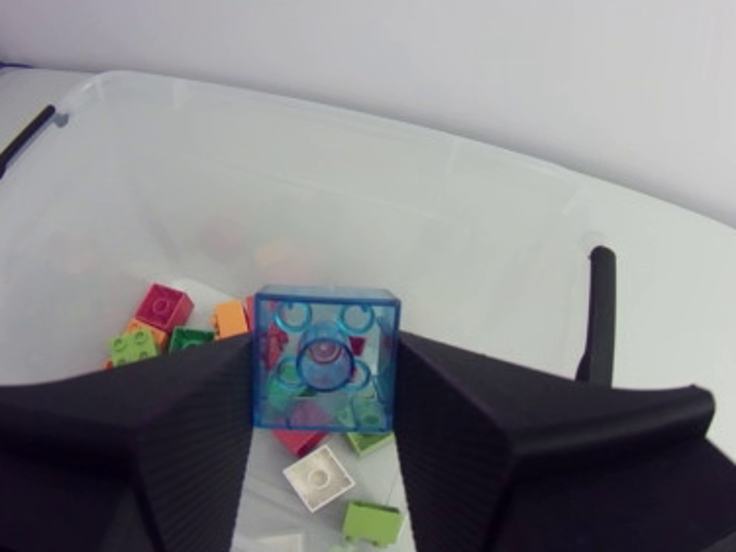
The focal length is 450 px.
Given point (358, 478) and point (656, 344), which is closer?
point (358, 478)

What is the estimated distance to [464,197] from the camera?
19.7cm

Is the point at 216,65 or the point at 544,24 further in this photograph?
the point at 216,65

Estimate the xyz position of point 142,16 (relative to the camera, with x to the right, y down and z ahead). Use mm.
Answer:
(-267, -305, 417)

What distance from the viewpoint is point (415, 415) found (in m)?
0.08

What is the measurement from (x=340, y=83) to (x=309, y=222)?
0.27 m

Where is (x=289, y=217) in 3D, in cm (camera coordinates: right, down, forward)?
(-4.3, -3.2, 24.1)

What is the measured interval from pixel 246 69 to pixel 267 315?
44.9 cm

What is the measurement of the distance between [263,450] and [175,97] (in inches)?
8.79

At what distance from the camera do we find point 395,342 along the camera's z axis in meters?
0.10

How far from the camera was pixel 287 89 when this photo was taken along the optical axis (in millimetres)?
466

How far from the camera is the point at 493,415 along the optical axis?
5.0cm

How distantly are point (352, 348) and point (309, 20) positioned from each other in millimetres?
397

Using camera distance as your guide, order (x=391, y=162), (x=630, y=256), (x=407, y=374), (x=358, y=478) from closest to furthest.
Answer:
(x=407, y=374)
(x=391, y=162)
(x=358, y=478)
(x=630, y=256)

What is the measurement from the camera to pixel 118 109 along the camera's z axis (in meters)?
0.21

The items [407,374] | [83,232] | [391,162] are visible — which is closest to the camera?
[407,374]

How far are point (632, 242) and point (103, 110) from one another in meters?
0.45

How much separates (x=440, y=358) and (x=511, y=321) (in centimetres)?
16.9

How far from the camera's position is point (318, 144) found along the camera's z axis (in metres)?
0.20

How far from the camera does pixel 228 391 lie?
74 millimetres

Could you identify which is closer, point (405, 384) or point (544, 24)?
point (405, 384)

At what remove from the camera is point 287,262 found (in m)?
0.27

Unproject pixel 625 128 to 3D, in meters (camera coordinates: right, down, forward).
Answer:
(0.266, -0.140, 0.383)
